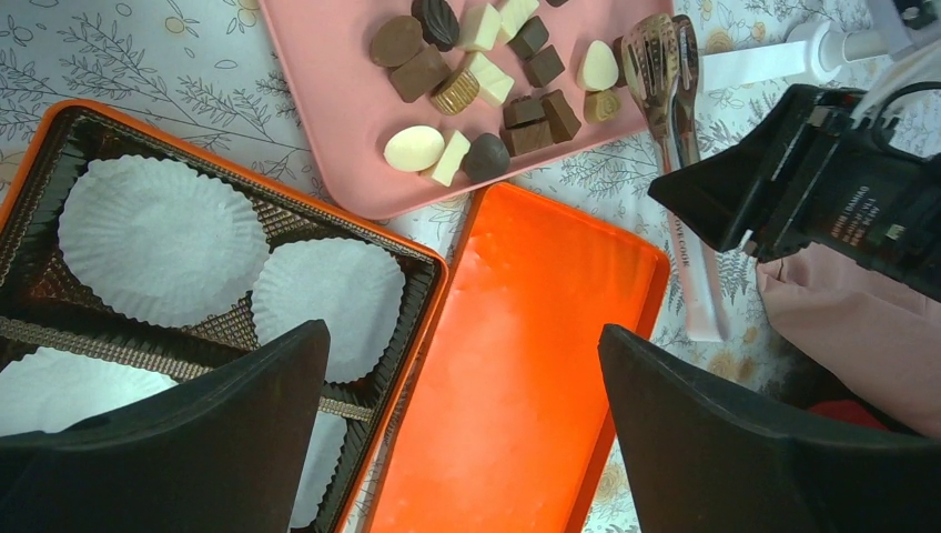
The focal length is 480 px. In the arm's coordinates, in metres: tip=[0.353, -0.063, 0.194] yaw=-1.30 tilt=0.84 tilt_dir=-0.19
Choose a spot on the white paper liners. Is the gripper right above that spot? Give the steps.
White paper liners: at (161, 238)
Spot straight below the gripper: (347, 265)
Gap right in the picture: about -0.098 m
Gap up in the picture: about 0.021 m
Picture right, in the arm's axes = (cos(yaw), sin(yaw)) = (cos(-1.30), sin(-1.30)) = (0.267, -0.964)
Picture up, in the arm's axes = (-sin(yaw), cos(yaw)) = (0.964, 0.267)
Move = gap right * picture right + gap up * picture up = -0.098 * (0.267, -0.964) + 0.021 * (0.964, 0.267) = (-0.006, 0.100) m
New position = tip + move = (0.353, -0.063) + (-0.006, 0.100) = (0.347, 0.037) m
Length of the move = sqrt((-0.006)^2 + 0.100^2) = 0.100 m
Lined up (within 0.02 m)? 0.100 >= 0.02, so no
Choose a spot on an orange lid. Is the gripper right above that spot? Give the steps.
Orange lid: at (522, 368)
Spot straight below the gripper: (347, 265)
Gap right in the picture: about 0.141 m
Gap up in the picture: about -0.093 m
Picture right, in the arm's axes = (cos(yaw), sin(yaw)) = (cos(-1.30), sin(-1.30)) = (0.267, -0.964)
Picture up, in the arm's axes = (-sin(yaw), cos(yaw)) = (0.964, 0.267)
Move = gap right * picture right + gap up * picture up = 0.141 * (0.267, -0.964) + (-0.093) * (0.964, 0.267) = (-0.052, -0.161) m
New position = tip + move = (0.353, -0.063) + (-0.052, -0.161) = (0.301, -0.224) m
Length of the move = sqrt((-0.052)^2 + (-0.161)^2) = 0.169 m
Lined up (within 0.02 m)? 0.169 >= 0.02, so no
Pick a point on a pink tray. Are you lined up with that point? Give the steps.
Pink tray: at (334, 67)
Spot straight below the gripper: (347, 265)
Gap right in the picture: about -0.003 m
Gap up in the picture: about 0.120 m
Picture right, in the arm's axes = (cos(yaw), sin(yaw)) = (cos(-1.30), sin(-1.30)) = (0.267, -0.964)
Picture up, in the arm's axes = (-sin(yaw), cos(yaw)) = (0.964, 0.267)
Move = gap right * picture right + gap up * picture up = -0.003 * (0.267, -0.964) + 0.120 * (0.964, 0.267) = (0.115, 0.035) m
New position = tip + move = (0.353, -0.063) + (0.115, 0.035) = (0.468, -0.028) m
Length of the move = sqrt(0.115^2 + 0.035^2) = 0.120 m
Lined up (within 0.02 m)? 0.120 >= 0.02, so no
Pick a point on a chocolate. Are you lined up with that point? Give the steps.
Chocolate: at (494, 81)
Spot straight below the gripper: (347, 265)
Gap right in the picture: about 0.099 m
Gap up in the picture: about 0.120 m
Picture right, in the arm's axes = (cos(yaw), sin(yaw)) = (cos(-1.30), sin(-1.30)) = (0.267, -0.964)
Picture up, in the arm's axes = (-sin(yaw), cos(yaw)) = (0.964, 0.267)
Move = gap right * picture right + gap up * picture up = 0.099 * (0.267, -0.964) + 0.120 * (0.964, 0.267) = (0.142, -0.063) m
New position = tip + move = (0.353, -0.063) + (0.142, -0.063) = (0.495, -0.126) m
Length of the move = sqrt(0.142^2 + (-0.063)^2) = 0.155 m
Lined up (within 0.02 m)? 0.155 >= 0.02, so no
